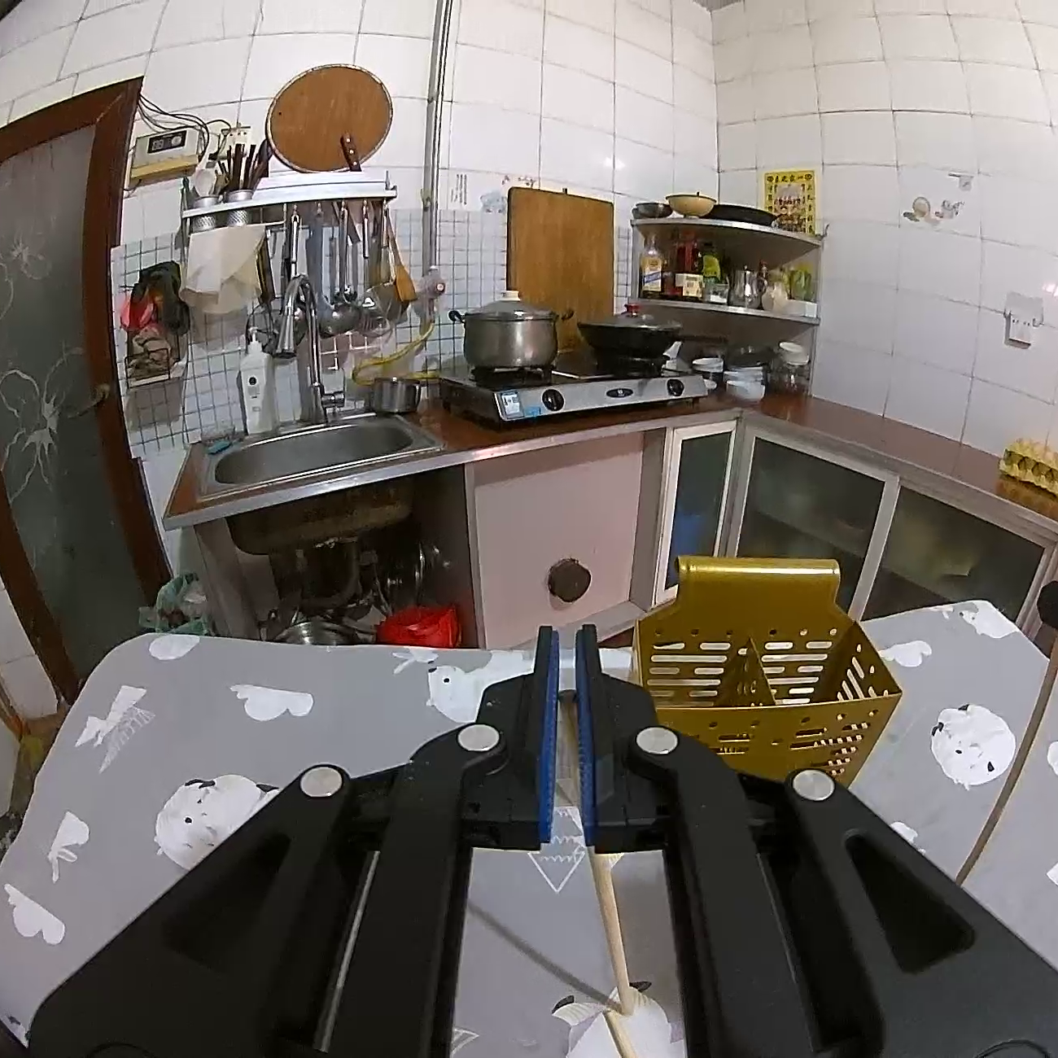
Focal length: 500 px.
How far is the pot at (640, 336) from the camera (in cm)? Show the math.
Physical size ≈ 29.7 cm
Edge pixels: (578, 325), (679, 335)
Size in the image = √((679 − 578)² + (335 − 325)²) = 101 px
Distance from the camera = focal length × physical size ÷ size in the image = 500 × 29.7 ÷ 101 = 147.0 cm
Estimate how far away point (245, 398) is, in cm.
111.2
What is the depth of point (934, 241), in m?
1.195
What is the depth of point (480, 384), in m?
1.182
